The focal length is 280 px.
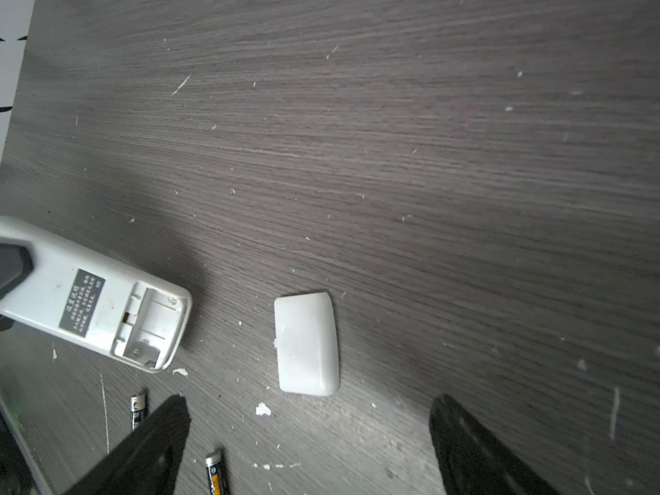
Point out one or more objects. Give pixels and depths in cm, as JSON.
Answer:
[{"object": "loose white cover plate", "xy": [307, 342], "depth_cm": 14.7}, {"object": "remote control", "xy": [78, 295], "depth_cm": 15.9}]

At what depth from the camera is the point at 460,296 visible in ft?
0.410

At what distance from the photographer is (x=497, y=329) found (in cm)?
11.8

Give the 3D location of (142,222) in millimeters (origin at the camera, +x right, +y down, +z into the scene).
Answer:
(-163, -20, 230)

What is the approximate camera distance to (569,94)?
0.117m

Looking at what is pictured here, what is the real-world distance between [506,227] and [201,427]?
8.20 inches

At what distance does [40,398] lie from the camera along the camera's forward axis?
28.0 cm

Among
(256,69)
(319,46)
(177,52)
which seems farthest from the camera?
(177,52)

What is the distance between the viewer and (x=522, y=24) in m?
0.127

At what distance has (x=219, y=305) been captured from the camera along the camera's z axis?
0.600ft

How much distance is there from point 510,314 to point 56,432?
405 mm

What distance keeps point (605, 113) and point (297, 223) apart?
13.8cm

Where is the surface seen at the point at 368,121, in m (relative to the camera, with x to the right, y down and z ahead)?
(0.020, -0.063, 0.152)

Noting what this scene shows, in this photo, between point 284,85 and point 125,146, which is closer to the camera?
point 284,85

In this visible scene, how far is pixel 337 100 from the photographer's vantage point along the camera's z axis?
0.161 m

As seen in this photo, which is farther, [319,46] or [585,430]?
[319,46]

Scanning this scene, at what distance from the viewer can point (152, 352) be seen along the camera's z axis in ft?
0.568

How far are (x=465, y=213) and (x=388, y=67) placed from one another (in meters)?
0.084
